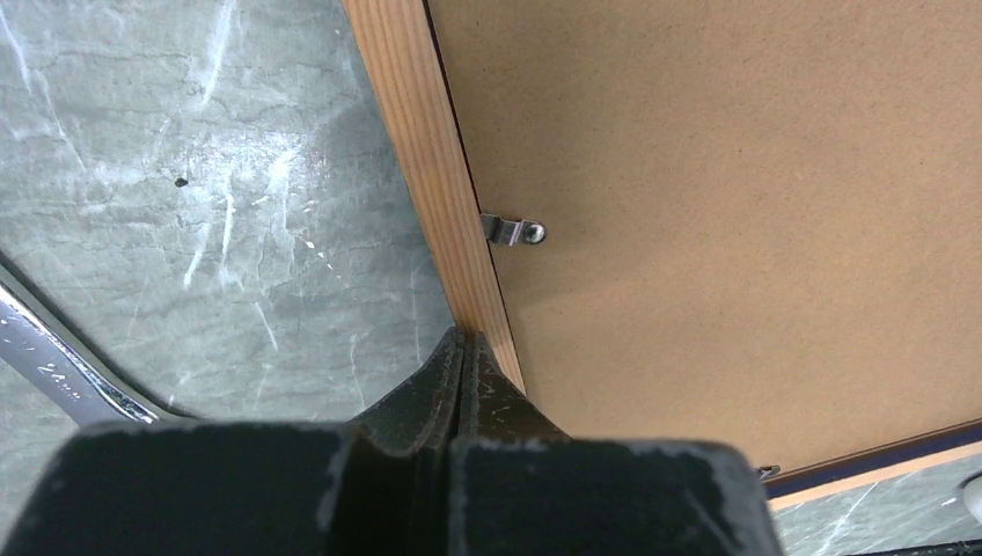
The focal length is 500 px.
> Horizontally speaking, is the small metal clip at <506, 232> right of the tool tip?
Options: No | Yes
Yes
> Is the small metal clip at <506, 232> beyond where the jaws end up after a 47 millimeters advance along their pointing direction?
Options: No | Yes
No
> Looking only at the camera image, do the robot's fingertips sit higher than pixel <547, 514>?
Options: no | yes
yes
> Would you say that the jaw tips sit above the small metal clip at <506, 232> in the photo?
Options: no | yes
no
